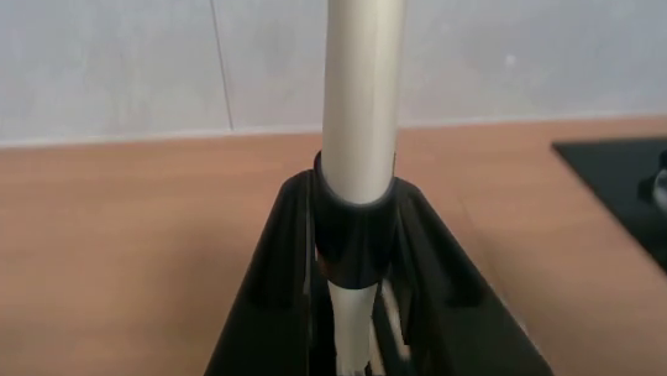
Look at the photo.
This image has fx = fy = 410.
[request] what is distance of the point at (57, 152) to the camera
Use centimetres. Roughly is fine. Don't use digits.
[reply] fifty-four centimetres
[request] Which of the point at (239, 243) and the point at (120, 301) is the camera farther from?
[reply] the point at (239, 243)
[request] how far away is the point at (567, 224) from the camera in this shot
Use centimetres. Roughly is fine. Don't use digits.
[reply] fifty-two centimetres
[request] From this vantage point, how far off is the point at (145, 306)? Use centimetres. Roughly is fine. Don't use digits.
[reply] thirty-eight centimetres
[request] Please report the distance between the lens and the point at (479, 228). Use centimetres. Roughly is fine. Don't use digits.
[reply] fifty centimetres
